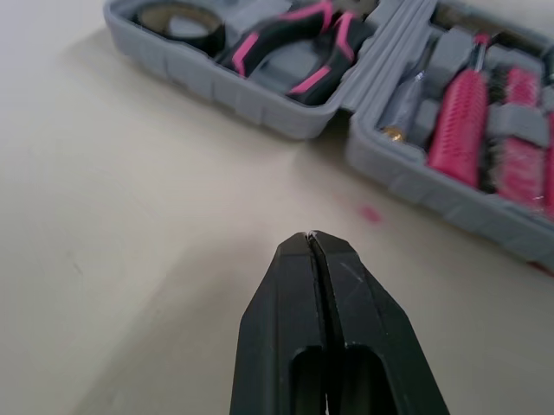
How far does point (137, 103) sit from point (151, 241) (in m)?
0.071

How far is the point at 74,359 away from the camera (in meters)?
0.094

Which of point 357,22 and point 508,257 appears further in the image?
point 357,22

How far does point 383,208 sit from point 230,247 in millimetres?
67

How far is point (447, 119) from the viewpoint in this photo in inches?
6.30

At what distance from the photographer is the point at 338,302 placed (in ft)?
0.210

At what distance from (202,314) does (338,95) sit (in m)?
0.104

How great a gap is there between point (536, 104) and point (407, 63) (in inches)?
2.92

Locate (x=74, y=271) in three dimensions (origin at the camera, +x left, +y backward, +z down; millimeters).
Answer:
(64, -106, 20)

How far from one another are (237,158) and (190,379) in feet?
0.279

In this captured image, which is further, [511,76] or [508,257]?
[511,76]

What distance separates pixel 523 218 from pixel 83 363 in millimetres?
153

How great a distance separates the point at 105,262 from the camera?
10.9 centimetres

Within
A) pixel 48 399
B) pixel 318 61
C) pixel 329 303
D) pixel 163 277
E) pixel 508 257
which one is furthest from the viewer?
pixel 318 61

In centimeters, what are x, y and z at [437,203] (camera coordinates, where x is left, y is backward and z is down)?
(-6.4, -13.5, -0.2)

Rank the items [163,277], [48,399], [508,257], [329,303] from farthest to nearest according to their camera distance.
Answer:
[508,257], [163,277], [48,399], [329,303]

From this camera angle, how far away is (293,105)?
0.137 m

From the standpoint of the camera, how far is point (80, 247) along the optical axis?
0.363ft

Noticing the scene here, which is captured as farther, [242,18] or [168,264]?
[242,18]

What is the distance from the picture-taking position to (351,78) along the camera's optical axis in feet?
0.516

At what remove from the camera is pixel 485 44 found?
217 millimetres

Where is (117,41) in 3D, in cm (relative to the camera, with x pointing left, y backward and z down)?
(7.3, -15.4, -7.6)

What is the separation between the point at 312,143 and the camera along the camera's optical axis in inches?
6.17
